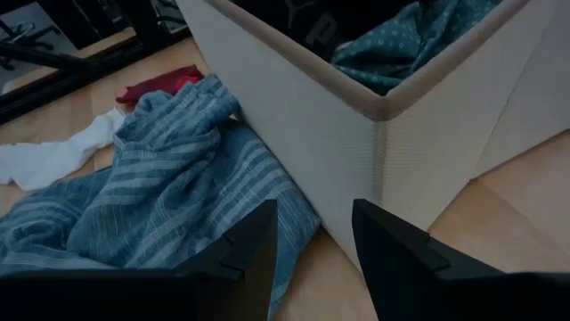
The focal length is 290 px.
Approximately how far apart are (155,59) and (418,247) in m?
0.64

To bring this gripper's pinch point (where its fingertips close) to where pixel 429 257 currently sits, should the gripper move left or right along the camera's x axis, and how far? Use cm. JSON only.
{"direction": "right", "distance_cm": 2.1}

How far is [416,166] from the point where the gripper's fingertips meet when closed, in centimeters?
6.4

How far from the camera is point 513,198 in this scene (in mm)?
264

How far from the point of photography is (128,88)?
0.50 metres

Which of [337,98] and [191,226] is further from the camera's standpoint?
[191,226]

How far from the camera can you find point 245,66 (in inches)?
7.88

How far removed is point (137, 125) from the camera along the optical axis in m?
0.31

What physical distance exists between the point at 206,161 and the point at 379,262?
25.0 centimetres

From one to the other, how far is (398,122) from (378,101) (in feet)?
0.04

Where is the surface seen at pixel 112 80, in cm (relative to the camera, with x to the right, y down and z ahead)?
(-35.0, -16.1, 57.0)

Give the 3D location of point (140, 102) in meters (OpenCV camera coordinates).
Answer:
(-0.178, -0.072, 0.345)

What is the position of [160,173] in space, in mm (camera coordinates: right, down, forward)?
(-119, 11, 269)

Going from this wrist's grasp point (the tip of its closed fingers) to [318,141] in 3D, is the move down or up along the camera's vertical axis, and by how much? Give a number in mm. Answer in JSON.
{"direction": "up", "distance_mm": 30}

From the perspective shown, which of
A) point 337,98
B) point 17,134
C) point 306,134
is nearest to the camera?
point 337,98

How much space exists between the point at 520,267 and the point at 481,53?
202 millimetres

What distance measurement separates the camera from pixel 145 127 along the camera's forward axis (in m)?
0.31

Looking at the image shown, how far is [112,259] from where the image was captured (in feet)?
0.77

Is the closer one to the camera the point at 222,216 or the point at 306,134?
the point at 306,134

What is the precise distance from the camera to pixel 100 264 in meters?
0.21

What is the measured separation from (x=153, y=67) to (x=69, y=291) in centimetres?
61.4

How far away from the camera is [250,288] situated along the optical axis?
6.4 centimetres

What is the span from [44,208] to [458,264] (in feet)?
1.17

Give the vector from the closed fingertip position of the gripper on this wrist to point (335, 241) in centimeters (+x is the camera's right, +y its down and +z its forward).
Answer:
(3.3, 5.6, 16.2)

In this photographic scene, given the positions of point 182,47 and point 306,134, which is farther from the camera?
point 182,47

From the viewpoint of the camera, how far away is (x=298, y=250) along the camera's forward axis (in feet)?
0.82

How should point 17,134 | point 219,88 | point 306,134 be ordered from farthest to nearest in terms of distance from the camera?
1. point 17,134
2. point 219,88
3. point 306,134
